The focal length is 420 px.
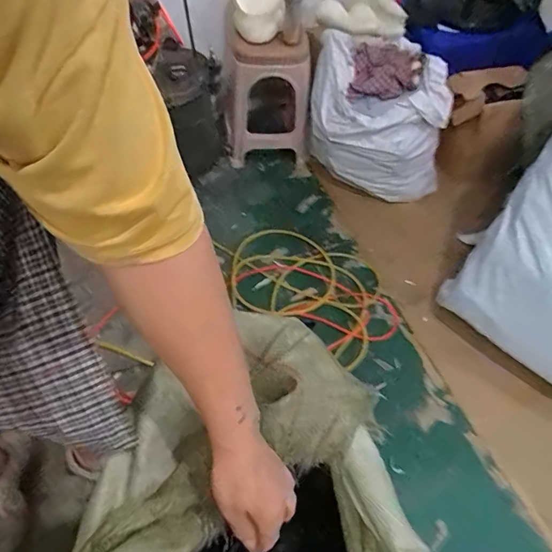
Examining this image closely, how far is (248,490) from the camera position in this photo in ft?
1.278

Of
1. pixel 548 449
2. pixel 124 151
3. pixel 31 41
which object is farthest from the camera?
pixel 548 449

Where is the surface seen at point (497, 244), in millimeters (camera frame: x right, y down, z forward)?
(631, -89, 1201)

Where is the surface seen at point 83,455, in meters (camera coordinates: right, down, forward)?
(-0.393, 0.365, 0.857)

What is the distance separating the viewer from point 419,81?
1399mm

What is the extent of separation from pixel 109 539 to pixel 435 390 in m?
1.029

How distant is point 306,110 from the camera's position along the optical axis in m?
1.534

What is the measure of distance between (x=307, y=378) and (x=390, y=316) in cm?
86.4

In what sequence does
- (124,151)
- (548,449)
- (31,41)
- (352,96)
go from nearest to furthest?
(31,41) → (124,151) → (548,449) → (352,96)

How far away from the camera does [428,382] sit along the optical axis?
1249 mm

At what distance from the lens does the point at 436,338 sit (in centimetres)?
135.5

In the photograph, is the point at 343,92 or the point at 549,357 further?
the point at 343,92

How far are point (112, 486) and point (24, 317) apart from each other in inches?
10.03

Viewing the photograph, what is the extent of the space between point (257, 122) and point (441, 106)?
2.167 ft

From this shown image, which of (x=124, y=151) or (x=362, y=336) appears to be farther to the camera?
(x=362, y=336)

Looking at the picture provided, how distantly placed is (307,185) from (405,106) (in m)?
0.452

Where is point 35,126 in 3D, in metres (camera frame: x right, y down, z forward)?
(-0.113, -0.070, 0.198)

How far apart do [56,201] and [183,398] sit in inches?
16.05

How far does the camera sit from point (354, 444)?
544 mm

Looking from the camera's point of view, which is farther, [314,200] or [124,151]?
[314,200]

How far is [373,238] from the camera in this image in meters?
1.937

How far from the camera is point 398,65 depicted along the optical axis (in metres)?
1.440

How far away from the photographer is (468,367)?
4.231ft
